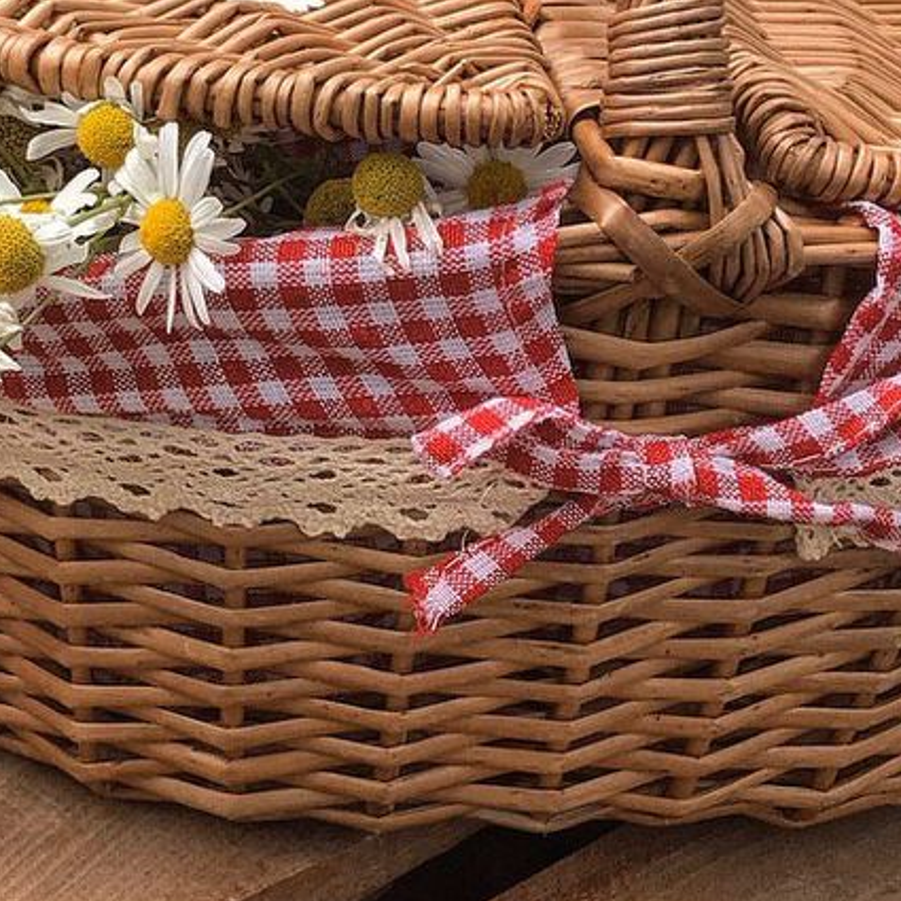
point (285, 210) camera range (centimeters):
69.0
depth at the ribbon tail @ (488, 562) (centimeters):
65.9
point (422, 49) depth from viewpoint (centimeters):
65.7
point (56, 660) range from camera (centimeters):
70.8
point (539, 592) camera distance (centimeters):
67.8
